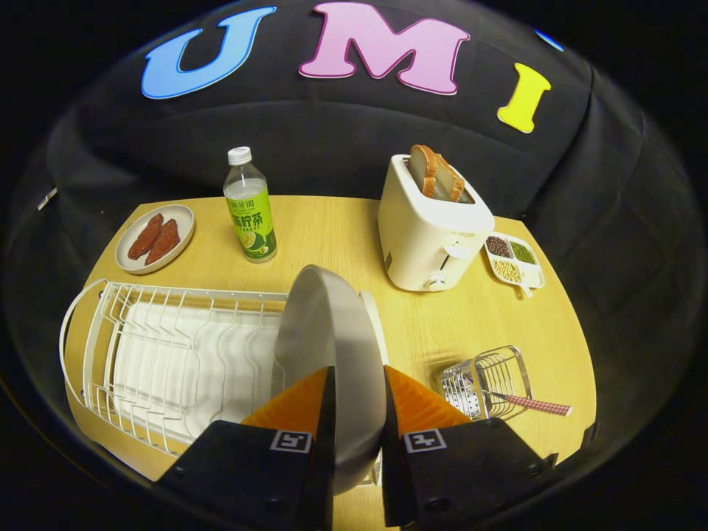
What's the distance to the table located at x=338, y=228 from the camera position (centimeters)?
It's about 44.7 centimeters away.
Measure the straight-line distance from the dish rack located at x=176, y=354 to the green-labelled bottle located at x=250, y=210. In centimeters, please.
About 24.7 centimeters, straight-line.
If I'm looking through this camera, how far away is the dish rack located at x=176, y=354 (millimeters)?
Maybe 240 millimeters.
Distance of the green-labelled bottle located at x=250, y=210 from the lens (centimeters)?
It's about 28.8 centimeters away.
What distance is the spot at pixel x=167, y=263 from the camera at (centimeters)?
About 34.4 centimeters.
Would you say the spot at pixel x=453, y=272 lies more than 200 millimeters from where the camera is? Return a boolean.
True
